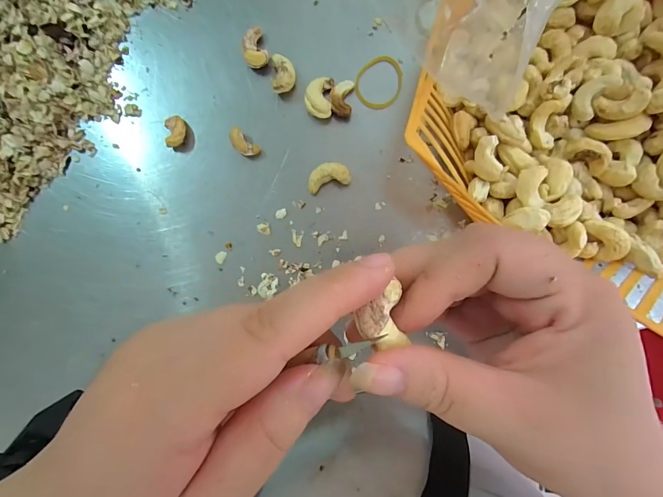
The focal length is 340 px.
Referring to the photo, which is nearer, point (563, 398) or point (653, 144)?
point (563, 398)

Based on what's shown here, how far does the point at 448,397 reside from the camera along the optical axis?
100mm

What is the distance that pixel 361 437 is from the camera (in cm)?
25.6

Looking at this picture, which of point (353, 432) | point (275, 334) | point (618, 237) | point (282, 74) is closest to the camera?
point (275, 334)

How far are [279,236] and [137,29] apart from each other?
0.17 metres

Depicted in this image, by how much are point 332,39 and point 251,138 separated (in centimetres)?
8.6

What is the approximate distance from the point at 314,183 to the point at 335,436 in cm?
19.3

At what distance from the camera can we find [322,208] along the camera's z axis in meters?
0.23

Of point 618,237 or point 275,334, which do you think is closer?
point 275,334

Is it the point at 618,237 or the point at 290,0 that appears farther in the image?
the point at 290,0

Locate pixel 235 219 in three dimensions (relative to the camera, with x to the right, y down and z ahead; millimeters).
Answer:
(-64, -20, 229)

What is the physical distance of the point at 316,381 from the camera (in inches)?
4.15

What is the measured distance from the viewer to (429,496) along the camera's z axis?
0.21 meters

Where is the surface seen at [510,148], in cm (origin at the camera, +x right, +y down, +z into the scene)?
(10.0, -5.6, 19.0)

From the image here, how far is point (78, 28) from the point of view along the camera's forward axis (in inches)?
9.01

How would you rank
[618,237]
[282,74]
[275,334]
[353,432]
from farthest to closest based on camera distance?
1. [353,432]
2. [282,74]
3. [618,237]
4. [275,334]

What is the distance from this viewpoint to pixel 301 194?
0.748ft

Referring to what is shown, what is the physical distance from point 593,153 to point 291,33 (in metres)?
0.20

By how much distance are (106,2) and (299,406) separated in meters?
0.29

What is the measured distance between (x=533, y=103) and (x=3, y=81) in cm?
33.0

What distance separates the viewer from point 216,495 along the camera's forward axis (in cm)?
9.3

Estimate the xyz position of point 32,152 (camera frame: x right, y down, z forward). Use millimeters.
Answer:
(-199, -64, 228)

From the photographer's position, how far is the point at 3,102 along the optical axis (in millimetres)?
220
